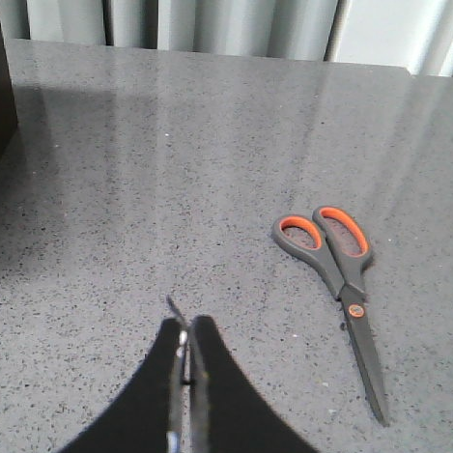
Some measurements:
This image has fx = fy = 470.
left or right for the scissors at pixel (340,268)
right

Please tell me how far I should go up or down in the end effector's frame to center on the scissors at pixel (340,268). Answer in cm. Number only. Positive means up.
-9.4

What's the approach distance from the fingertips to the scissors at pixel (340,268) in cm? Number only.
23.7

